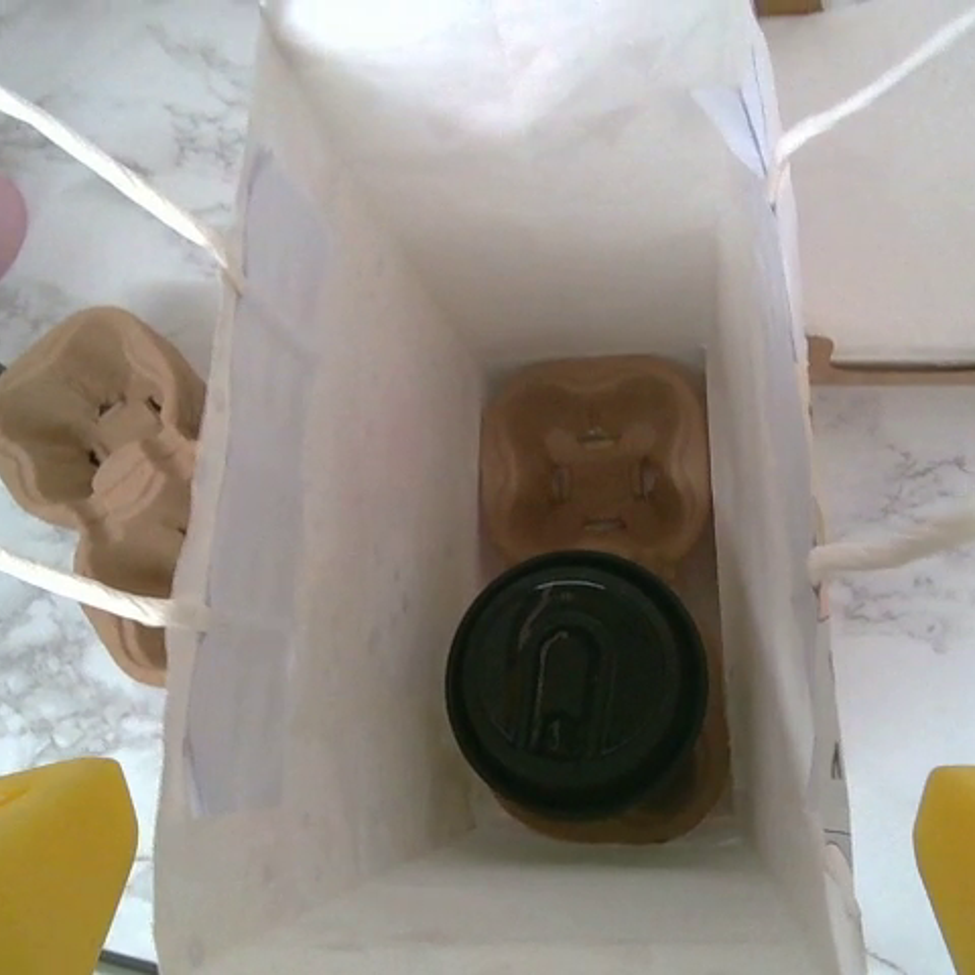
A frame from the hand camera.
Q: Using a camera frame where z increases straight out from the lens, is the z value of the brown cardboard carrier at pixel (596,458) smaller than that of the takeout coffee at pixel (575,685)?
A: No.
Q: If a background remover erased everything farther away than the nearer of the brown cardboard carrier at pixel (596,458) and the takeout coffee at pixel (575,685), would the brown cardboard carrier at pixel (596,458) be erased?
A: Yes.
